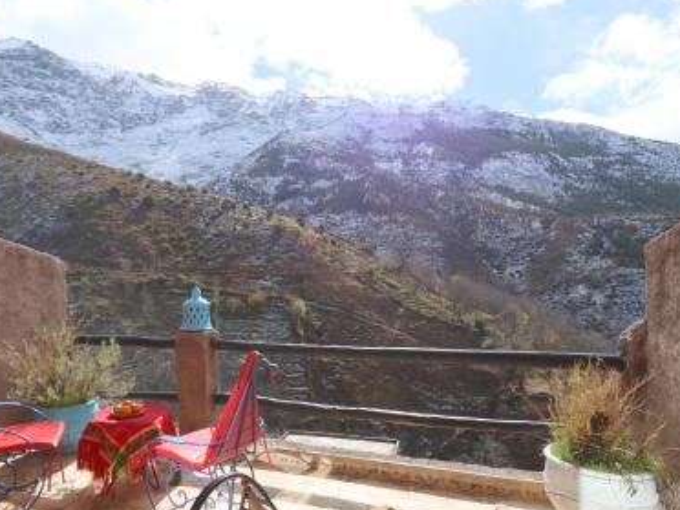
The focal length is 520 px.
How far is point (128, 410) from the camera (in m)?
3.577
